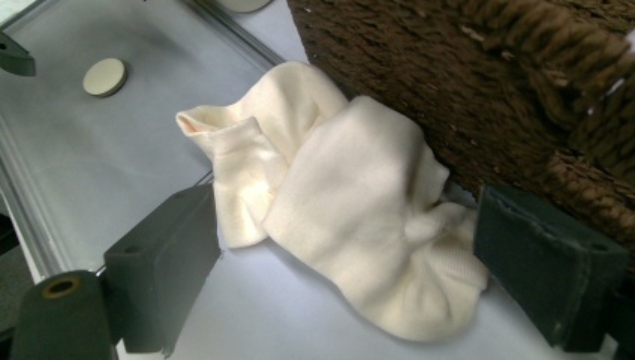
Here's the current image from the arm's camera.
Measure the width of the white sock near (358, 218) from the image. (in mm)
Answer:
Around 75 millimetres
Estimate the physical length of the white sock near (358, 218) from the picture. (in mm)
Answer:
Around 108 millimetres
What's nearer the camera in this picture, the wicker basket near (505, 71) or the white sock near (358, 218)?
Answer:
The wicker basket
